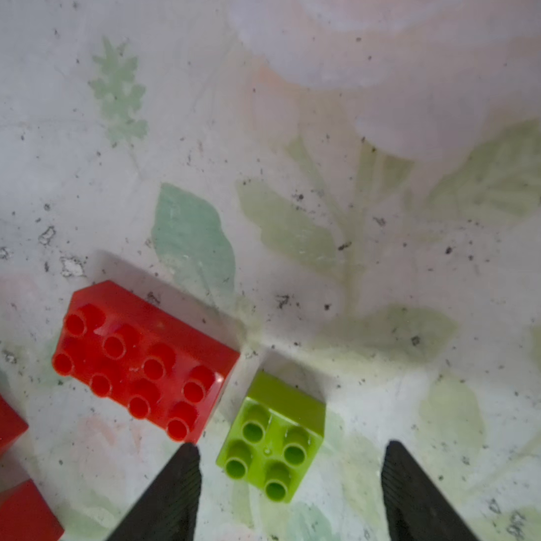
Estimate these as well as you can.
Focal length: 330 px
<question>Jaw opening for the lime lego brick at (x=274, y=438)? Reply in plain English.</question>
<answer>I'd put it at 31 millimeters.</answer>
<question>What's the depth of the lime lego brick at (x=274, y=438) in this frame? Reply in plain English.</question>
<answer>Estimated at 122 millimeters.</answer>
